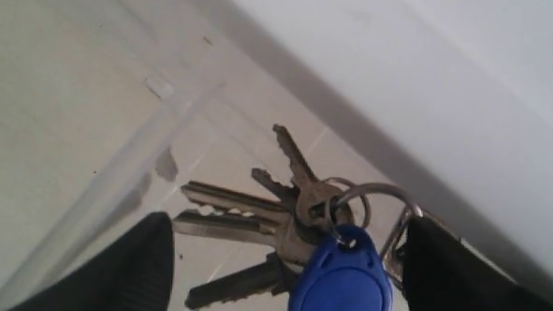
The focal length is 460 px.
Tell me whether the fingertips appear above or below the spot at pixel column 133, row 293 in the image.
above

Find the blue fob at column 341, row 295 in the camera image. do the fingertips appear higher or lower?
higher

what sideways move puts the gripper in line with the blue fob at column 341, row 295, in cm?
right: 1.2

